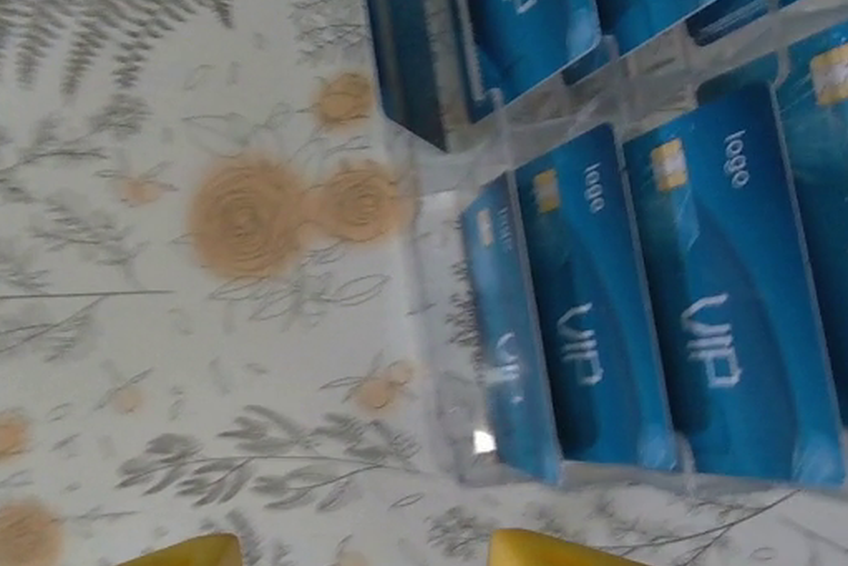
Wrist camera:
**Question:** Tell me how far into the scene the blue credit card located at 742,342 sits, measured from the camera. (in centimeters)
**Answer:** Approx. 14.3 cm.

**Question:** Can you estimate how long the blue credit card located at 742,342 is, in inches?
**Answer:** Approx. 3.3 in.

